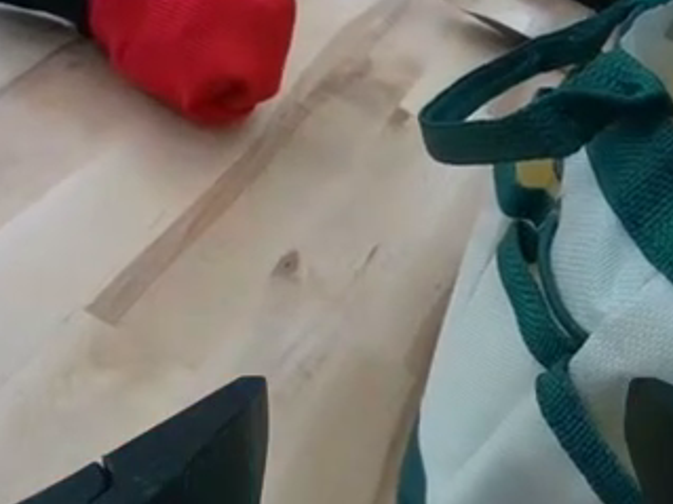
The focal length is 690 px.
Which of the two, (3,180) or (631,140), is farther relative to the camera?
(3,180)

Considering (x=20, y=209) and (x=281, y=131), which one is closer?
(x=20, y=209)

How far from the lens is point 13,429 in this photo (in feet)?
0.68

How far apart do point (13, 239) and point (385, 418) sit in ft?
0.49

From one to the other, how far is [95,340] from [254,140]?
137mm

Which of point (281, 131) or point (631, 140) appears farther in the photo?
point (281, 131)

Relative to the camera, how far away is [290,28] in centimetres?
33.7

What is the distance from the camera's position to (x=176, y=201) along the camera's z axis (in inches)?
11.49

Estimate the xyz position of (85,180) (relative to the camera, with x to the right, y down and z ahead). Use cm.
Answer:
(-10.0, -2.8, 28.4)

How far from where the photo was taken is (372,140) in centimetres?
36.8

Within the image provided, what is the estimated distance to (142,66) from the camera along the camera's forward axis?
0.31m

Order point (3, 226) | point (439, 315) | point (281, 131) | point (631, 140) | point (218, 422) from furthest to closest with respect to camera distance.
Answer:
point (281, 131), point (439, 315), point (3, 226), point (631, 140), point (218, 422)

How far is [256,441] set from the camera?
9.8 centimetres

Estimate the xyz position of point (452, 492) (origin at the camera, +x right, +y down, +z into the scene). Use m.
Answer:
(0.032, 0.065, 0.181)

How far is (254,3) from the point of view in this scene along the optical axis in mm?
315

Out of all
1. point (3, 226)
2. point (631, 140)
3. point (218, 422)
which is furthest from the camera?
point (3, 226)

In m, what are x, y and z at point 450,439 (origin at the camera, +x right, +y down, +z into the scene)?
(0.032, 0.053, 0.187)

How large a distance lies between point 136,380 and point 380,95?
236 mm

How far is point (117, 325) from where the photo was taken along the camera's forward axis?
24.2 cm

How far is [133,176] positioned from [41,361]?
97 mm

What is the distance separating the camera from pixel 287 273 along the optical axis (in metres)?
0.28

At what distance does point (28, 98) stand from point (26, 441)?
0.16 m
